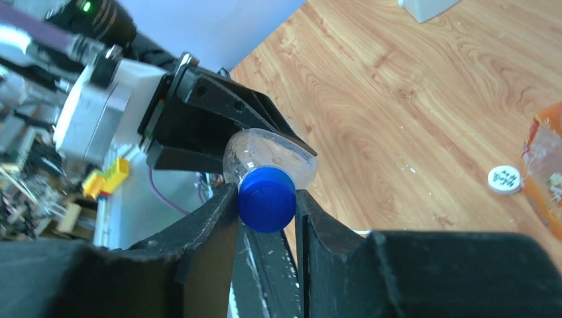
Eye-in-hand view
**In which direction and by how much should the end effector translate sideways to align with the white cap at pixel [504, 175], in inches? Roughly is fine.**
10 in right

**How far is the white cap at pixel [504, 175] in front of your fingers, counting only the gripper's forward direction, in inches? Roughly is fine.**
4 in

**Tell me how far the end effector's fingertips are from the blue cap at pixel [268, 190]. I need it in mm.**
16 mm

